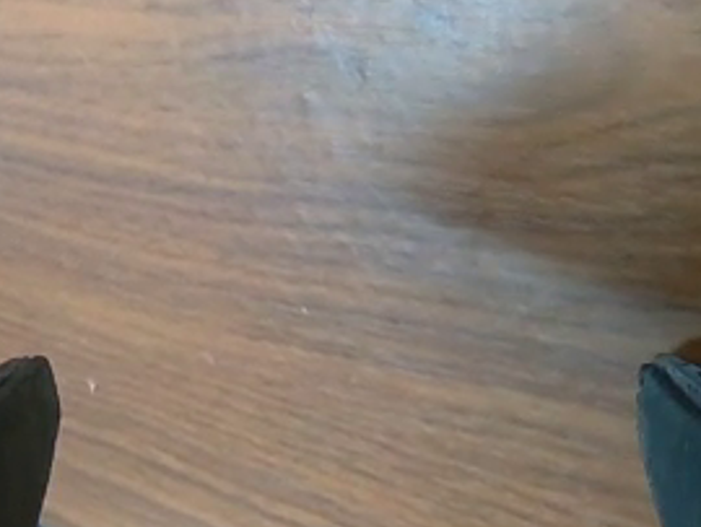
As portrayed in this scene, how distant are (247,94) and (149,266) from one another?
5.8 centimetres

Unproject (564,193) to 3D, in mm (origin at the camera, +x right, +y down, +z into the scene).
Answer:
(31, -10, 146)

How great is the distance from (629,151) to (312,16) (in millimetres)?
55

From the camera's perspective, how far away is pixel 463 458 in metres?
0.185

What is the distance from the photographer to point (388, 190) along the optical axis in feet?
0.547

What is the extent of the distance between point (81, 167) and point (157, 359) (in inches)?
1.86

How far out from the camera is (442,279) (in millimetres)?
168

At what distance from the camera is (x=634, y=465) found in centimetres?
16.1

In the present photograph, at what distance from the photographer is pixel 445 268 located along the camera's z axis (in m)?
0.167

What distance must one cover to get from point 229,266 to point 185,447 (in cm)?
6.4

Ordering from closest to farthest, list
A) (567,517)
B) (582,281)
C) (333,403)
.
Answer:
(582,281)
(567,517)
(333,403)

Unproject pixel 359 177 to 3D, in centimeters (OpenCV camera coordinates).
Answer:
(0.2, -1.4, 16.9)

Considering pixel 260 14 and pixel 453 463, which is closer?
pixel 260 14

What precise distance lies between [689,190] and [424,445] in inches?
3.04

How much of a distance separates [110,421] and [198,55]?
11.8 cm

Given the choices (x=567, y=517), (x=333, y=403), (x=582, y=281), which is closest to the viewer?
(x=582, y=281)

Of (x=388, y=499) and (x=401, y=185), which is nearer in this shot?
(x=401, y=185)

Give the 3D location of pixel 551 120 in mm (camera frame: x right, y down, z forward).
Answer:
(28, -20, 142)

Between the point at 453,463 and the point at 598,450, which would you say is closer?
the point at 598,450

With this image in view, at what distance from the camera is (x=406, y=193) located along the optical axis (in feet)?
0.539

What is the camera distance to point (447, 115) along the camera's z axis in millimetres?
152

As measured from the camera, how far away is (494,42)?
0.142m

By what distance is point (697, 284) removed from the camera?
139 millimetres
